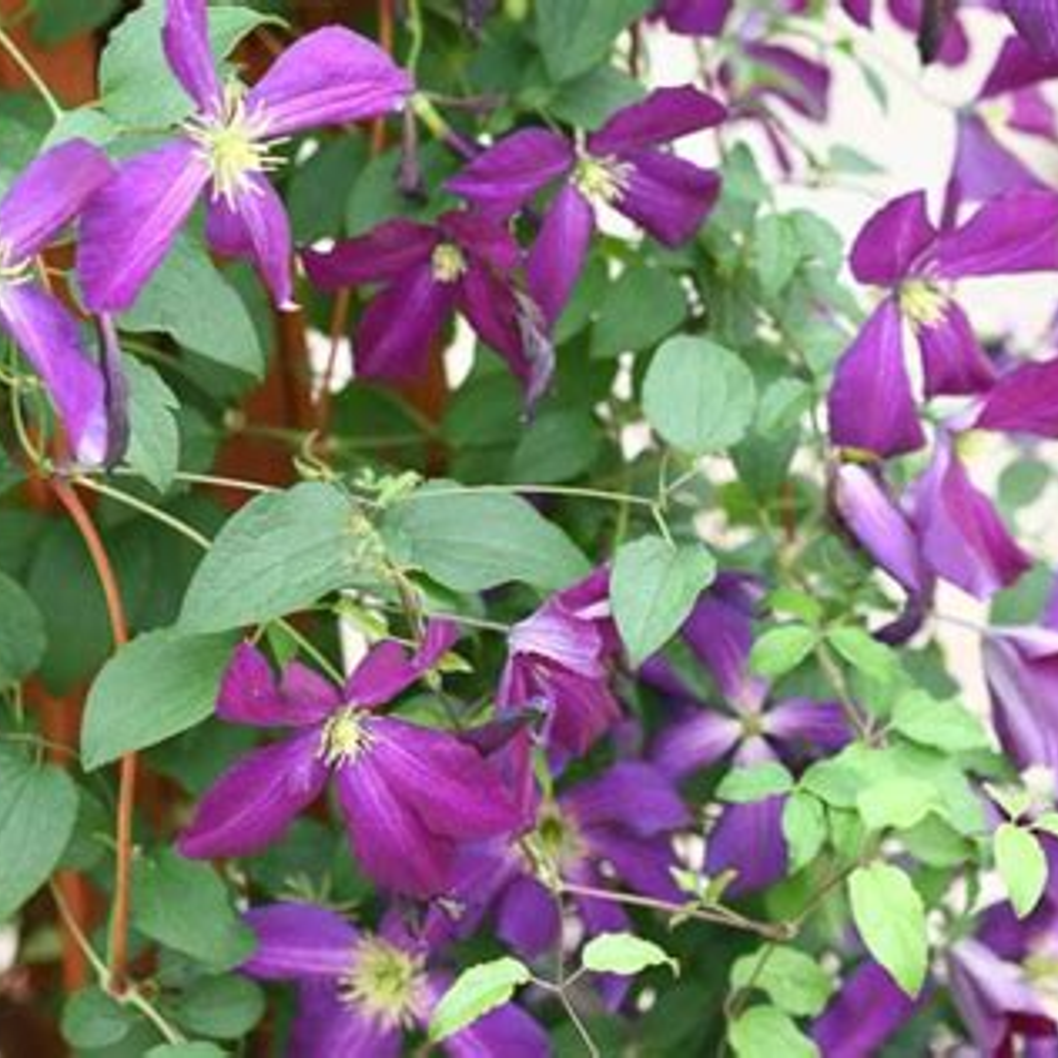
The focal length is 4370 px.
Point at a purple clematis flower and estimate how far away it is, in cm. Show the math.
Pixel: (353, 761)
Edges: (219, 714), (513, 808)
Apparent span = sqrt((513 - 219)**2 + (808 - 714)**2) = 309 px
Actual span ~ 8.0 cm
Depth = focal length * actual span / apparent span = 4370 * 8.0 / 309 = 113.1 cm
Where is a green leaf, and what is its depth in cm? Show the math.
Pixel: (480, 540)
Edges: (383, 520), (587, 564)
Apparent span = sqrt((587 - 383)**2 + (564 - 520)**2) = 209 px
Actual span ~ 5.4 cm
Depth = focal length * actual span / apparent span = 4370 * 5.4 / 209 = 112.9 cm
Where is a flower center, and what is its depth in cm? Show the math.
Pixel: (232, 145)
Edges: (225, 88), (236, 202)
Apparent span = sqrt((236 - 225)**2 + (202 - 88)**2) = 115 px
Actual span ~ 2.8 cm
Depth = focal length * actual span / apparent span = 4370 * 2.8 / 115 = 106.4 cm
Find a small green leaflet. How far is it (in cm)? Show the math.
Pixel: (892, 922)
Edges: (868, 868), (919, 992)
Apparent span = sqrt((919 - 868)**2 + (992 - 868)**2) = 134 px
Actual span ~ 3.5 cm
Depth = focal length * actual span / apparent span = 4370 * 3.5 / 134 = 114.1 cm
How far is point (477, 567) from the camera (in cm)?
112.7
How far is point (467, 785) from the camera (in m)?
1.116
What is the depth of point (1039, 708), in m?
1.271
